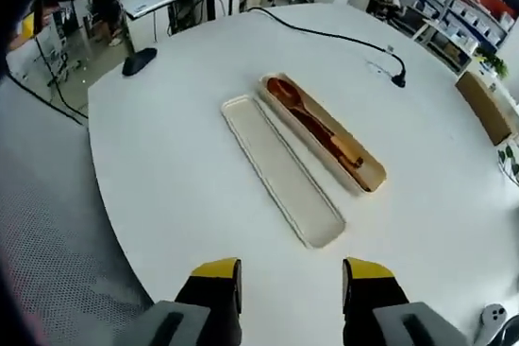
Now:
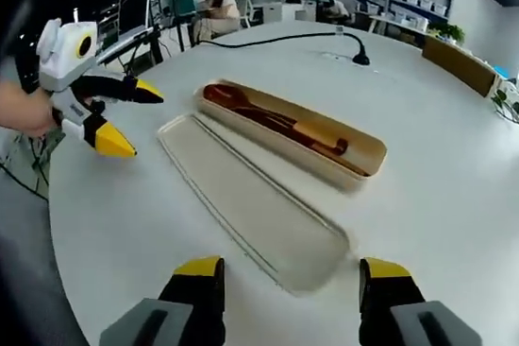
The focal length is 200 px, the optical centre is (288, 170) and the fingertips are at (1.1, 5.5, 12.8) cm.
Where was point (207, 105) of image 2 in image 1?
[268, 96]
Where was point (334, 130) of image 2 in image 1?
[357, 150]
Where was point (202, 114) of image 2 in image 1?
[262, 101]
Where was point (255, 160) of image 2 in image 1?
[297, 153]
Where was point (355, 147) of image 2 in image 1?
[367, 166]
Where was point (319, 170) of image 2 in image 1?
[338, 175]
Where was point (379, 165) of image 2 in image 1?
[378, 186]
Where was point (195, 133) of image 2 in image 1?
[253, 114]
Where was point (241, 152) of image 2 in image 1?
[286, 140]
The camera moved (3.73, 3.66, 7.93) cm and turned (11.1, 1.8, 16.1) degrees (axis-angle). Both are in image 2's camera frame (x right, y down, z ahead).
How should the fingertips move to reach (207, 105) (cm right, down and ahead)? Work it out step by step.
Match in image 1: (268, 96)
Lens distortion: too large to triangulate
Depth ≈ 22.0 cm
Right of the camera ≈ -9.9 cm
Down from the camera ≈ -8.0 cm
Offset = (right, down, depth) - fingertips = (-9.9, -8.0, 22.0) - (1.1, 5.5, 12.8) = (-11.0, -13.5, 9.2) cm
Between the fingers? no
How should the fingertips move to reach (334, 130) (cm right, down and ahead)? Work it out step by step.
Match in image 1: (357, 150)
Lens distortion: small
Corrected for the turn = (357, 150) rotated by (-11.1, -1.8, -16.1) degrees = (347, 171)
Disparity in y = 171 - 130 = 41 px
Pixels from centre = 171 - 170 = 1 px
Depth = (focal length × move down - pixels from centre × move ahead) / disparity = (200 × 3.66 - 1 × 7.93) / 41 = (732 - 7.93) / 41 = 724.07 / 41 = 17.7 cm
Right of the camera ≈ 4.2 cm
Down from the camera ≈ -3.7 cm
Offset = (right, down, depth) - fingertips = (4.2, -3.7, 17.7) - (1.1, 5.5, 12.8) = (3.1, -9.2, 4.9) cm
Between the fingers? no
